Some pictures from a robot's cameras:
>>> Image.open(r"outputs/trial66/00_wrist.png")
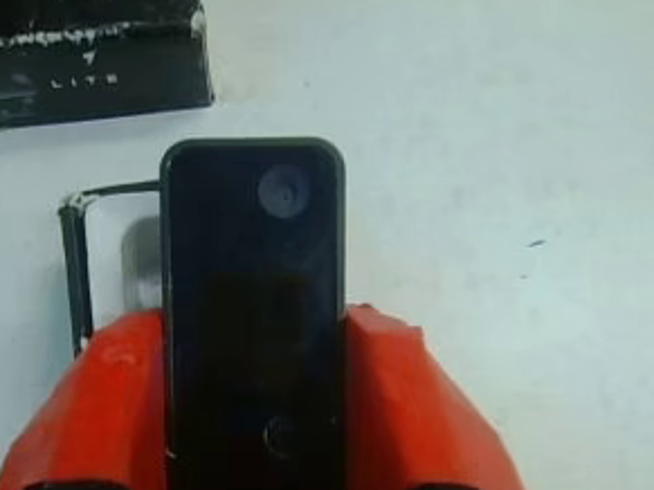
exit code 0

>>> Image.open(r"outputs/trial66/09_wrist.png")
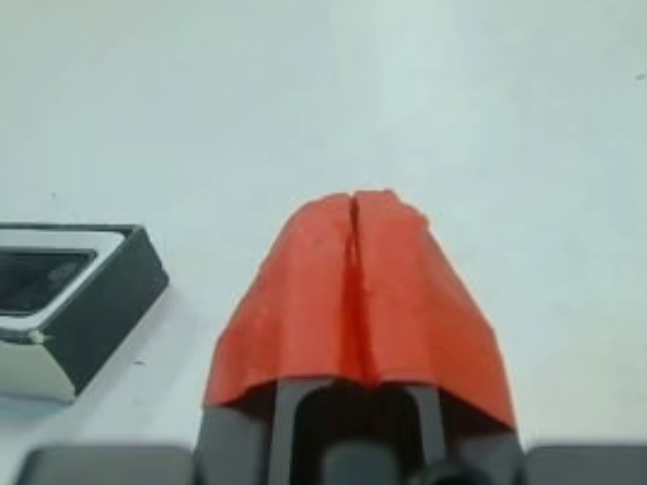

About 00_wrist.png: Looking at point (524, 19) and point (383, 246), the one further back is point (524, 19).
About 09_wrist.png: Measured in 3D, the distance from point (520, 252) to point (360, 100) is 5.0 inches.
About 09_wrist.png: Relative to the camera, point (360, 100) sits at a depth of 11.5 inches.
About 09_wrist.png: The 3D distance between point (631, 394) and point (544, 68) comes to 6.5 inches.
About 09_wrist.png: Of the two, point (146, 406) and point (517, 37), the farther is point (517, 37).
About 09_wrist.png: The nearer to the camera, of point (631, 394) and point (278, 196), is point (631, 394).
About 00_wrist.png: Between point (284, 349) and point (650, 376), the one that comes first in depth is point (284, 349).
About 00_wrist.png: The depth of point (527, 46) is 7.0 inches.
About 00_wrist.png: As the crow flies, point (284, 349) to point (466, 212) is 2.4 inches.
